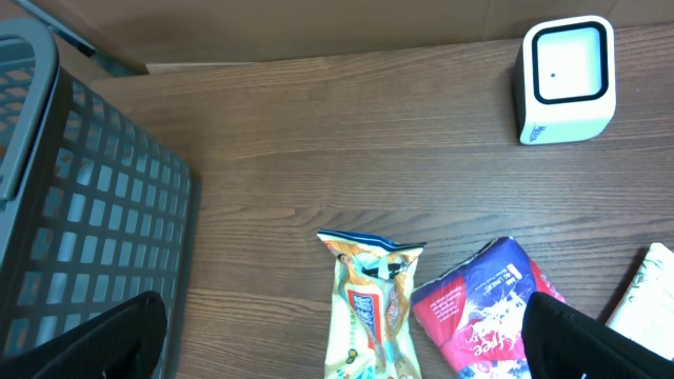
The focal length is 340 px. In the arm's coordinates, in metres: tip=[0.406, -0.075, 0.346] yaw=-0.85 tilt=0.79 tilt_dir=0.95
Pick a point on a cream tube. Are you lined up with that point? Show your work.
Cream tube: at (642, 316)
Where the gripper would land if lowered straight down: (396, 302)
Error right in the picture: about 0.237 m
Error up in the picture: about -0.011 m
Picture right, in the arm's axes = (cos(yaw), sin(yaw)) = (cos(-0.85), sin(-0.85)) = (0.660, -0.751)
Picture up, in the arm's axes = (-sin(yaw), cos(yaw)) = (0.751, 0.660)
Move = error right * picture right + error up * picture up = 0.237 * (0.660, -0.751) + (-0.011) * (0.751, 0.660) = (0.148, -0.185) m
New position = tip + move = (0.406, -0.075) + (0.148, -0.185) = (0.554, -0.260) m
Length of the move = sqrt(0.148^2 + (-0.185)^2) = 0.237 m
Lined up (within 0.02 m)? 0.237 >= 0.02, so no
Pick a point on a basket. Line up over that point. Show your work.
Basket: at (99, 190)
Where the gripper would land if lowered straight down: (396, 302)
Error right in the picture: about -0.284 m
Error up in the picture: about 0.104 m
Picture right, in the arm's axes = (cos(yaw), sin(yaw)) = (cos(-0.85), sin(-0.85)) = (0.660, -0.751)
Picture up, in the arm's axes = (-sin(yaw), cos(yaw)) = (0.751, 0.660)
Move = error right * picture right + error up * picture up = -0.284 * (0.660, -0.751) + 0.104 * (0.751, 0.660) = (-0.109, 0.282) m
New position = tip + move = (0.406, -0.075) + (-0.109, 0.282) = (0.297, 0.207) m
Length of the move = sqrt((-0.109)^2 + 0.282^2) = 0.302 m
Lined up to begin with (within 0.02 m)? 0.302 >= 0.02, so no
